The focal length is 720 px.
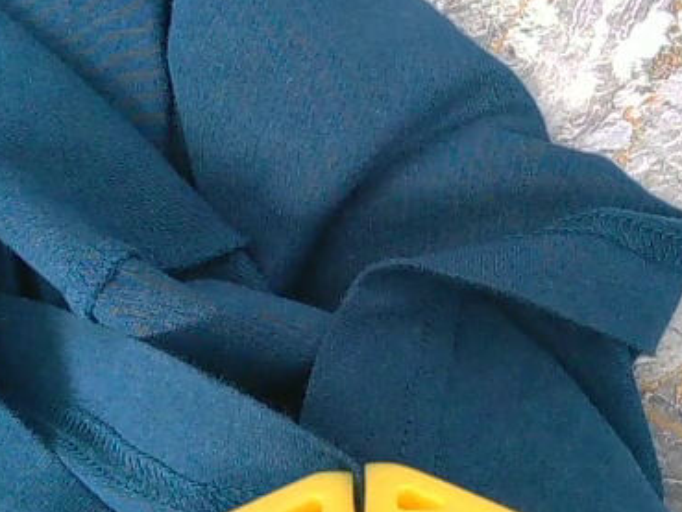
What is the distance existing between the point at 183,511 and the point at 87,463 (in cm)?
2.2

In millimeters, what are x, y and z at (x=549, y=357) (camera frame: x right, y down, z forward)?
(40, 19, 139)

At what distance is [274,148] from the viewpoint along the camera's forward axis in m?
0.154

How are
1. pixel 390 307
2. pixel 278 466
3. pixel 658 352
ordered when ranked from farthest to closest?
pixel 658 352
pixel 390 307
pixel 278 466

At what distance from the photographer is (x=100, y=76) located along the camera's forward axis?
155 millimetres

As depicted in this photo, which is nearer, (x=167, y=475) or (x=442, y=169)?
(x=167, y=475)

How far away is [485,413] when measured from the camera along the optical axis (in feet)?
0.432

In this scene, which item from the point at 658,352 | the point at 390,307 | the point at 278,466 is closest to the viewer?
the point at 278,466

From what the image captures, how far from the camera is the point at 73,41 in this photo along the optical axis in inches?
6.05

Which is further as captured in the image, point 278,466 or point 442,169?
point 442,169

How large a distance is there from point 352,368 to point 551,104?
3.18 inches

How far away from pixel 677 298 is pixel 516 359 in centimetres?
3.5

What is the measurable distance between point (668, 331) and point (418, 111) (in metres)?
0.071

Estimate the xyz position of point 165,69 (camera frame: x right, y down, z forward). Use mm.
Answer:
(-39, -42, 159)

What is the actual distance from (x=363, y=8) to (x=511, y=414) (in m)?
0.091

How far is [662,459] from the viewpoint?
15.1 cm

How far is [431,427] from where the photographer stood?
128mm

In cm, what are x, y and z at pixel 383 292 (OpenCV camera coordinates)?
(0.8, 0.7, 13.4)

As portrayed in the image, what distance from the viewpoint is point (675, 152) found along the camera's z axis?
15.6 centimetres

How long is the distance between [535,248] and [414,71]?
0.047 meters

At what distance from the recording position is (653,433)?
152 millimetres

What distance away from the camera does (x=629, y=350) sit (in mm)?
140

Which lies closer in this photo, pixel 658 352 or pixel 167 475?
pixel 167 475
